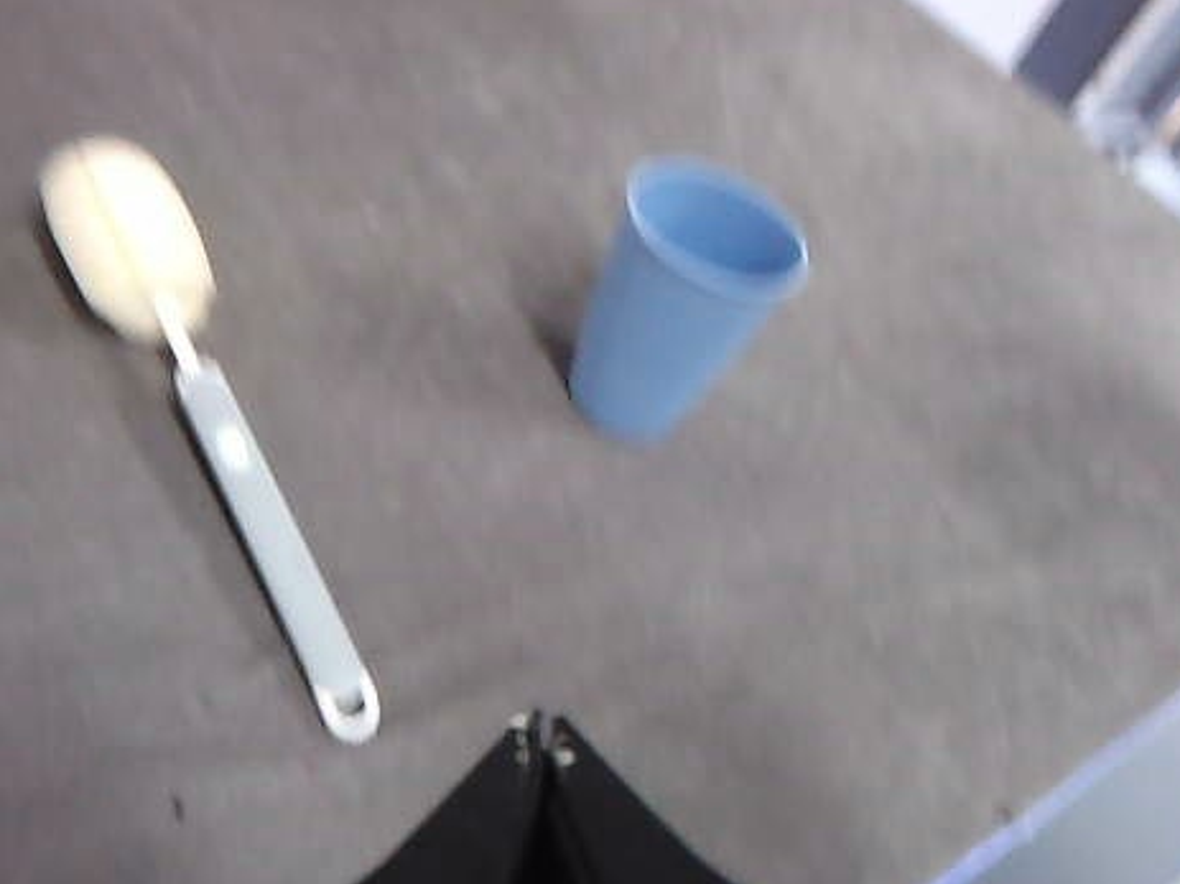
the cup est. width:
69 mm
physical length of the cup:
124 mm
the handle z-depth:
396 mm
